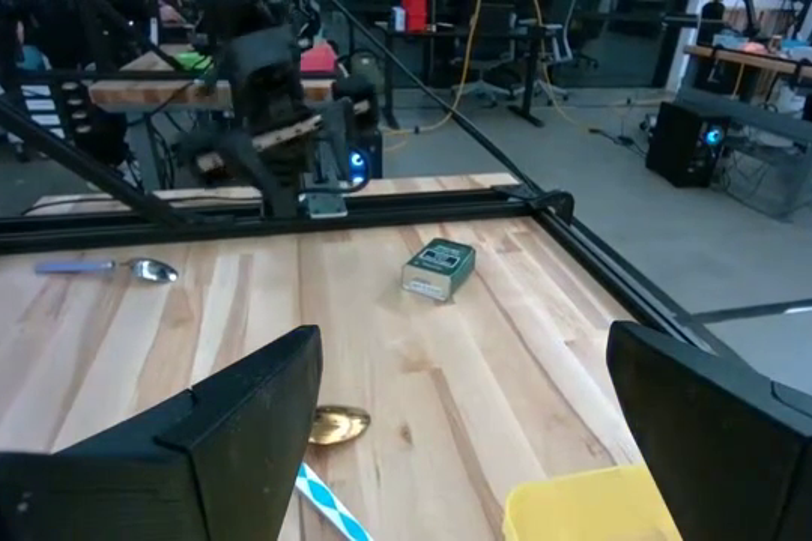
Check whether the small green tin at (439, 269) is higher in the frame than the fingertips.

yes

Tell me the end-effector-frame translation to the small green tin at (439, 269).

left by 0.1 inches, down by 5.4 inches, forward by 16.3 inches

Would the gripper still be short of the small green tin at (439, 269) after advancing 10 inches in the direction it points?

yes

